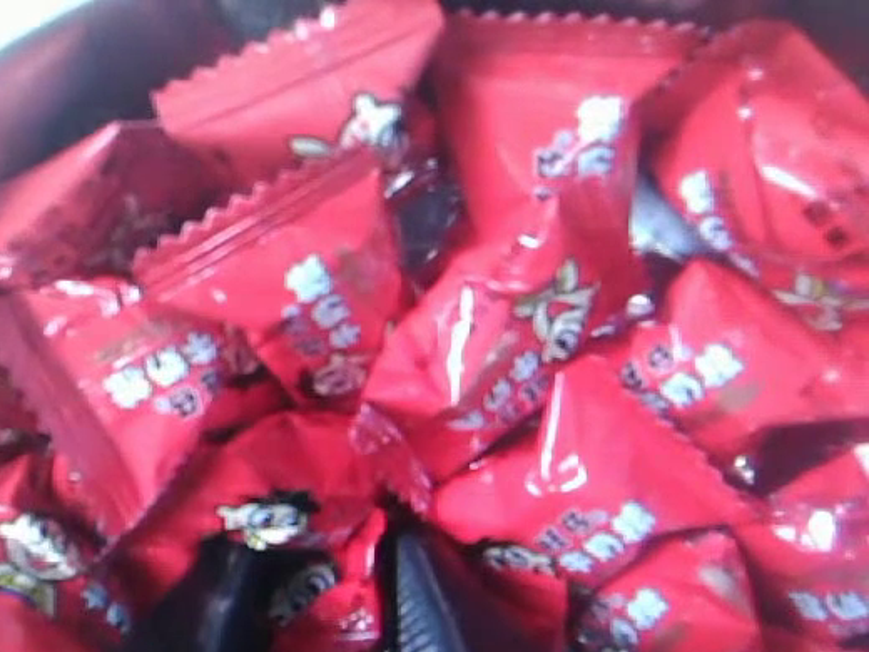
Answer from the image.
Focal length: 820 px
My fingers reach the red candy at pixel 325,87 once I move 0.0cm left, 6.9cm up and 1.0cm back.
